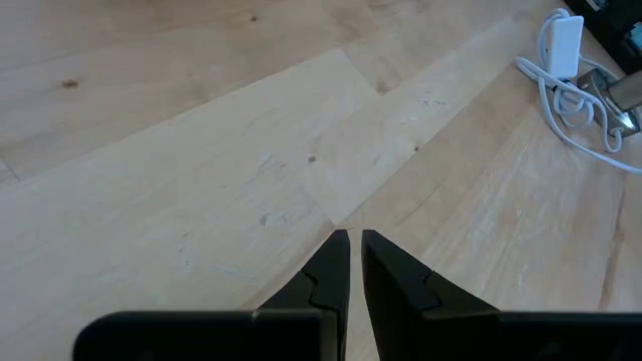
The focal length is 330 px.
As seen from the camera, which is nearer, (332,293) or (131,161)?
(332,293)

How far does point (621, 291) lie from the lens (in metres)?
0.273

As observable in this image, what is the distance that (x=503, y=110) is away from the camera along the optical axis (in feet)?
0.976

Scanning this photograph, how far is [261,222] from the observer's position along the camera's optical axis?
0.159 m

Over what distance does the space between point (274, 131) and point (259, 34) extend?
6.9cm

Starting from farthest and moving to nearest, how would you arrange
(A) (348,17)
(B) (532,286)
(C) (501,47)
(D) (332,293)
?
(C) (501,47)
(A) (348,17)
(B) (532,286)
(D) (332,293)

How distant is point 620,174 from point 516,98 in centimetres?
16.3

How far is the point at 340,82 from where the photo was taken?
0.219 m

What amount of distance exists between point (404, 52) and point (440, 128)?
0.071 metres

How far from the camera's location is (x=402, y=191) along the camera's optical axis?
207 mm

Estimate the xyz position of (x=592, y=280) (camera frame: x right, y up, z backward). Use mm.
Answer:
(219, -79, -262)

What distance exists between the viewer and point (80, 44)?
152 millimetres

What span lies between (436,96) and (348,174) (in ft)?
0.397

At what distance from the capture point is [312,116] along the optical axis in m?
0.198

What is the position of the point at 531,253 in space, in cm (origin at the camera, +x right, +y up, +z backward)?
(15.5, -5.2, -24.0)

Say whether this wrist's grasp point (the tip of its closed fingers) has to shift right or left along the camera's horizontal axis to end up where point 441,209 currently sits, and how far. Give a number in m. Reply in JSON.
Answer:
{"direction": "right", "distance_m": 0.069}

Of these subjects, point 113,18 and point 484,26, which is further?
point 484,26

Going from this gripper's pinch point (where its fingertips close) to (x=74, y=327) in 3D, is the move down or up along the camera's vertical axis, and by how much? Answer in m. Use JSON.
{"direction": "down", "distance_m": 0.032}

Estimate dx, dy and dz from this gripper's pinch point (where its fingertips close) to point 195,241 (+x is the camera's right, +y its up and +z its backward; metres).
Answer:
(-0.067, -0.006, -0.033)

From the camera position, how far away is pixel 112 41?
16.0 cm

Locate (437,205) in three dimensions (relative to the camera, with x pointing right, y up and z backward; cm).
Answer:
(7.6, -1.4, -21.6)

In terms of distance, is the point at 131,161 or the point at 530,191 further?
the point at 530,191

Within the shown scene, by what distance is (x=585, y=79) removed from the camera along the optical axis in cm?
40.3

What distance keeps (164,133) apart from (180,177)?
24 mm

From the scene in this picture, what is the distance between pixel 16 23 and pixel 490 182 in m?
0.294

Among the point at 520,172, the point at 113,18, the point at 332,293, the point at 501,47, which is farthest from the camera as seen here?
the point at 501,47

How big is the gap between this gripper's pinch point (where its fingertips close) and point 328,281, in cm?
4.1
